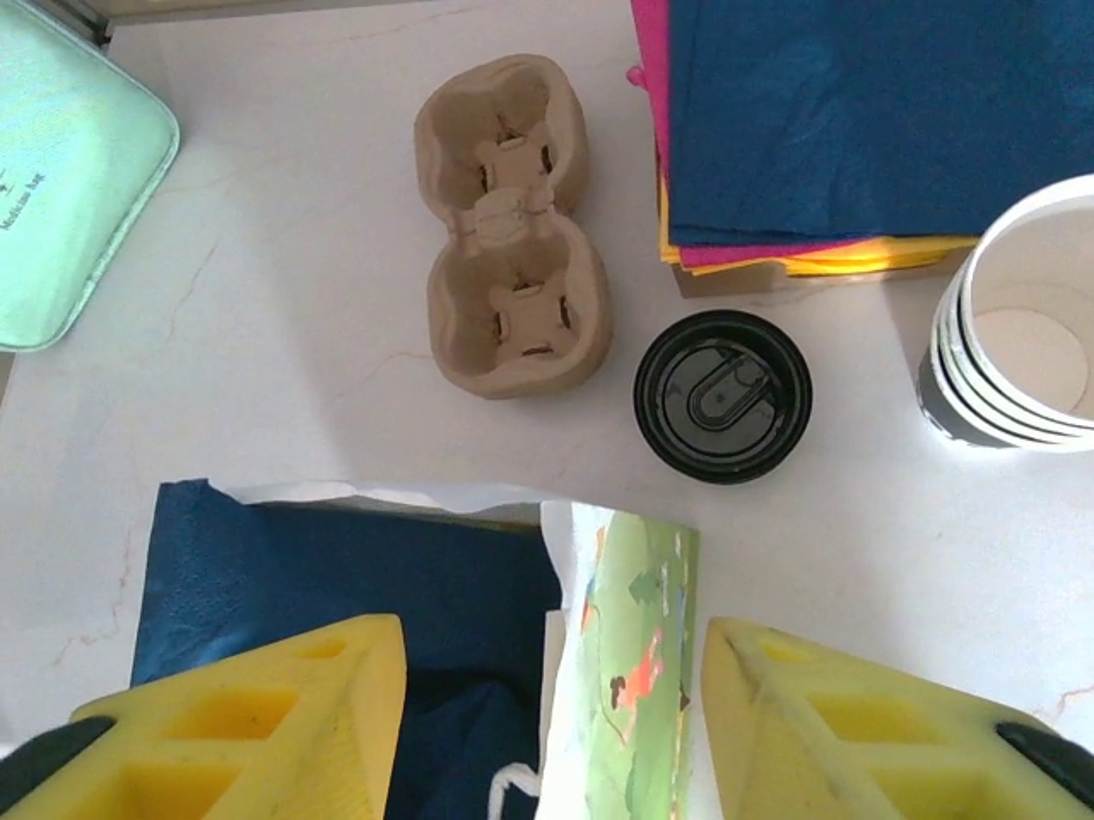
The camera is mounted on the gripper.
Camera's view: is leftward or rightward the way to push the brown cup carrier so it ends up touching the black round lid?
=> Rightward.
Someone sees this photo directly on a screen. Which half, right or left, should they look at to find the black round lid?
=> Right.
